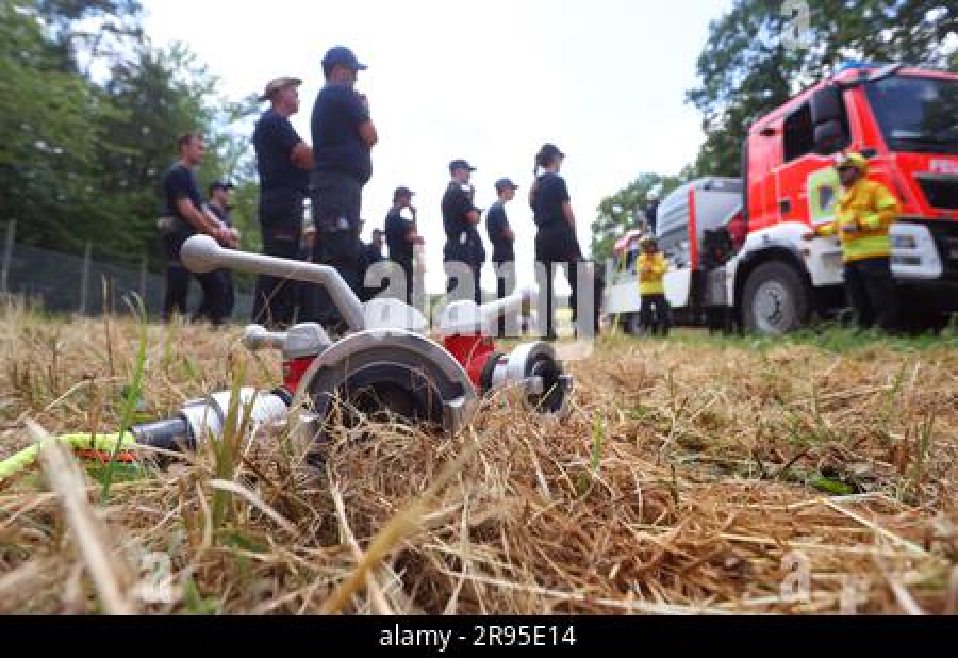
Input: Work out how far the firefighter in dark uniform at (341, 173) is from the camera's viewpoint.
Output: Maybe 4.55 m.
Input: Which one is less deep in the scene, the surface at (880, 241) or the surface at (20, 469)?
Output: The surface at (20, 469) is nearer the lens.
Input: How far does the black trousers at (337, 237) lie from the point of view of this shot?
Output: 4.51 m.
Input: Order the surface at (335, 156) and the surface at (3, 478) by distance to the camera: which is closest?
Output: That would be the surface at (3, 478).
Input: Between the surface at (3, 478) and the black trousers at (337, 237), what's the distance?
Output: My estimate is 3.03 m.
